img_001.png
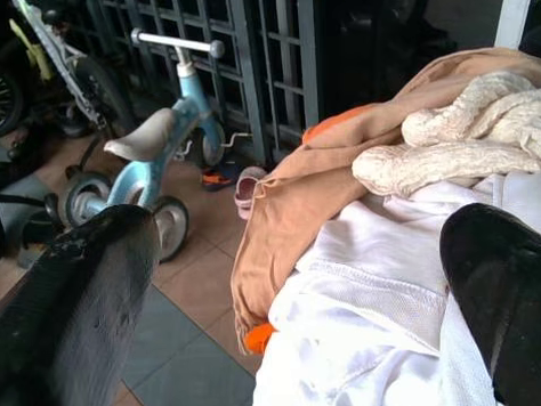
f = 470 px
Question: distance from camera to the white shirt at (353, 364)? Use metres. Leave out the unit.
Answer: 0.216

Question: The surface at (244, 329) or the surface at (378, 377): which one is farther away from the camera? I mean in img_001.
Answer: surface at (244, 329)

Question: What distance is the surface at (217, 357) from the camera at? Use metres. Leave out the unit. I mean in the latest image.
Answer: 0.992

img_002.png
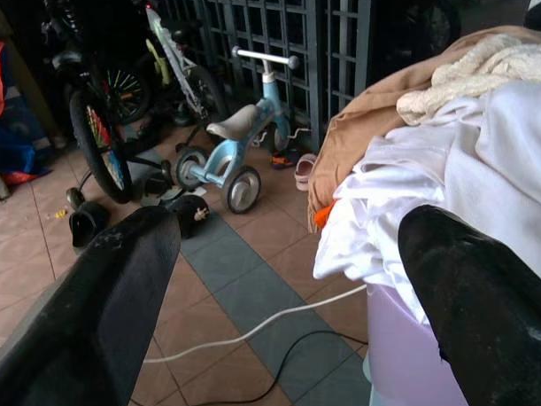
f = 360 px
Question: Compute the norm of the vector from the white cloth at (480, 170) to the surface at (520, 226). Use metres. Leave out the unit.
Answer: 0.043

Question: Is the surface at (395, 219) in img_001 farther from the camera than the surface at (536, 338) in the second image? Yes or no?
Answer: Yes.

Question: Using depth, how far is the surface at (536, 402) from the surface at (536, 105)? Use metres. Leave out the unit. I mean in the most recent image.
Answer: 0.225

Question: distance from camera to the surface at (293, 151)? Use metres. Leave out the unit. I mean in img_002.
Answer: 1.502

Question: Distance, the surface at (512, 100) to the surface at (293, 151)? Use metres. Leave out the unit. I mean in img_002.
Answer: 1.276

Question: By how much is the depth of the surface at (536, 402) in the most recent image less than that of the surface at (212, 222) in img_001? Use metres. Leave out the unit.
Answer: 1.251

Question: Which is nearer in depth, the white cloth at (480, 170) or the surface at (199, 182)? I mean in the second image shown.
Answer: white cloth at (480, 170)

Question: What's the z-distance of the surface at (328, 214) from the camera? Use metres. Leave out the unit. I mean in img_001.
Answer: 0.299

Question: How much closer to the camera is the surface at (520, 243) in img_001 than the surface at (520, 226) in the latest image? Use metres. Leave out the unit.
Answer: 0.116

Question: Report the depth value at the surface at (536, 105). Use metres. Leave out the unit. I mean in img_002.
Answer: 0.221

